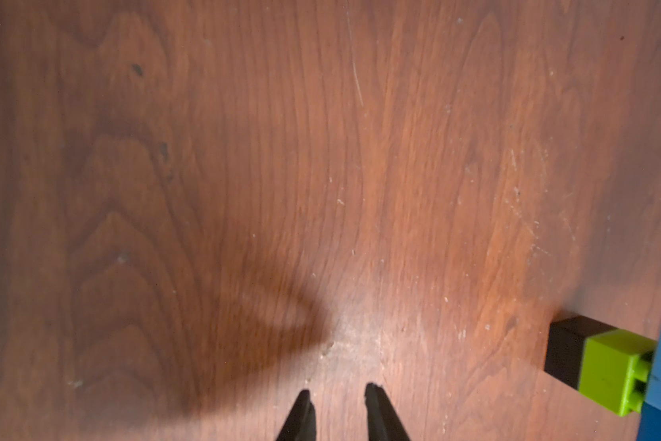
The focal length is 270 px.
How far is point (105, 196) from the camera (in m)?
0.084
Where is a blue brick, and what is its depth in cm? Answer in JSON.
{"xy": [657, 440], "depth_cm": 12.6}
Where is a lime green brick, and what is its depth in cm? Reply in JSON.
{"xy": [617, 354], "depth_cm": 13.7}
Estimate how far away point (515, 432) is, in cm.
16.8
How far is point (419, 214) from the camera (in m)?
0.122
